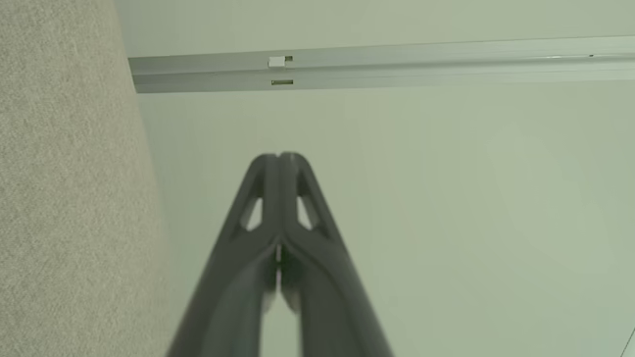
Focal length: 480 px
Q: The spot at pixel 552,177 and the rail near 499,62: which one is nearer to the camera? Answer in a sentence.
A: Comparing the spot at pixel 552,177 with the rail near 499,62, the nearer to the camera is the rail near 499,62.
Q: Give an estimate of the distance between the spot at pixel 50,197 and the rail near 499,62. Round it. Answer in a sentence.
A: The straight-line distance between the spot at pixel 50,197 and the rail near 499,62 is 65 cm.
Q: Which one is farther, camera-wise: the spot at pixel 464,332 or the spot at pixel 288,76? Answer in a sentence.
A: Of the spot at pixel 464,332 and the spot at pixel 288,76, the one sitting further away is the spot at pixel 464,332.
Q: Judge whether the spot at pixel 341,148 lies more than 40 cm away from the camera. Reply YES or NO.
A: YES
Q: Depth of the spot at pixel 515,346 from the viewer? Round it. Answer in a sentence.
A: The camera is separated from the spot at pixel 515,346 by 114 cm.
